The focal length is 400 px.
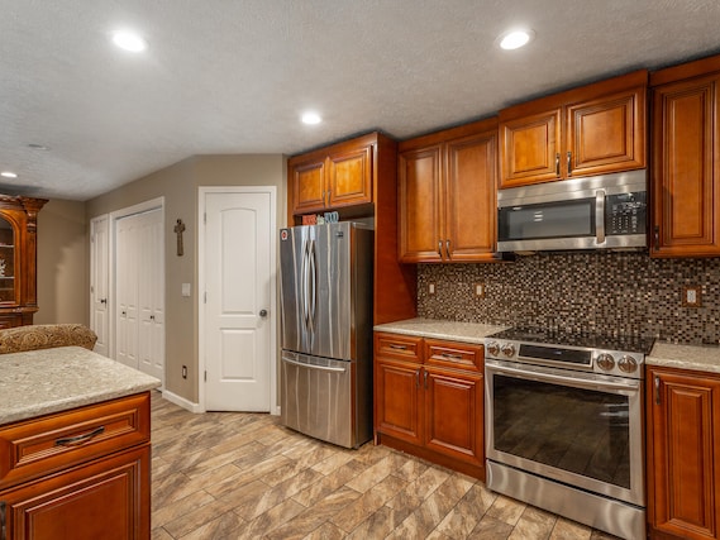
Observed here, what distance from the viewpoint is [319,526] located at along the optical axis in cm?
206

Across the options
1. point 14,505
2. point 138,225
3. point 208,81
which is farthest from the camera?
point 138,225

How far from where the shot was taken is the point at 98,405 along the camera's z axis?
1396 millimetres

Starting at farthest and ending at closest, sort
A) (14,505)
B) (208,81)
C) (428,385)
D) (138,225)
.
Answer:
(138,225) > (428,385) > (208,81) > (14,505)

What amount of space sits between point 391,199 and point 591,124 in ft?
4.58

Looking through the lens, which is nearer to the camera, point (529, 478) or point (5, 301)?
point (529, 478)

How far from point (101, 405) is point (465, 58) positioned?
2.26m

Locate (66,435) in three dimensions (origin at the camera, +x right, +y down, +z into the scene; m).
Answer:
(-1.01, 0.57, 1.32)

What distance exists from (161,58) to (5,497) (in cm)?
196

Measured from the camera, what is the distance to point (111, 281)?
16.5 feet

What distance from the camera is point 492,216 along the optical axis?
2779 mm

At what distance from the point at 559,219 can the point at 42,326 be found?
10.4 feet

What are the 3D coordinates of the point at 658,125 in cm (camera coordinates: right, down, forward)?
(159, -77, 220)

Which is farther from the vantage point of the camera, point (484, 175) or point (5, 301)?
point (5, 301)

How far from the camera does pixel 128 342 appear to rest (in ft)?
15.6

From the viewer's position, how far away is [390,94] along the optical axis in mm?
2460

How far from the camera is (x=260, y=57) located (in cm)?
201

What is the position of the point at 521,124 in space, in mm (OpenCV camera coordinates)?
(1009, -910, 2543)

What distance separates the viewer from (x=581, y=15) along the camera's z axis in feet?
5.74

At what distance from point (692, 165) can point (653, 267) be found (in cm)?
62

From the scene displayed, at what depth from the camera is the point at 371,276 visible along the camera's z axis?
307cm

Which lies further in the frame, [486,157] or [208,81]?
[486,157]

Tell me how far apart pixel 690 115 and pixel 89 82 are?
3257 mm
